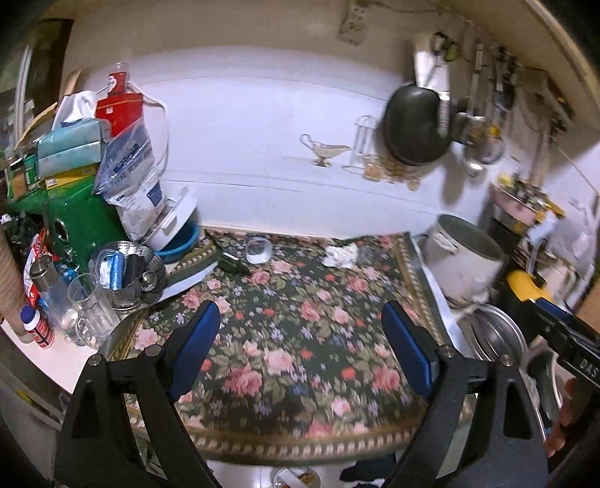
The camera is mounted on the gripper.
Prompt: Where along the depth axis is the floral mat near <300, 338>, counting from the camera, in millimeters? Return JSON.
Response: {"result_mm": 414}

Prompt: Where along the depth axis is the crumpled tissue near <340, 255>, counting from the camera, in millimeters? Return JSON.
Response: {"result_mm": 622}

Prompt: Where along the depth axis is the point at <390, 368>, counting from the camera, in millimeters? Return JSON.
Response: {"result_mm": 371}

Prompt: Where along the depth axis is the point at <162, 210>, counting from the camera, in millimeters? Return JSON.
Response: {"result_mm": 480}

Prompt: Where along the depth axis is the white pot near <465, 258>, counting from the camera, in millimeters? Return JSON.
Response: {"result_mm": 452}

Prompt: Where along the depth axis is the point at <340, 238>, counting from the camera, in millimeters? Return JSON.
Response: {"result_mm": 677}

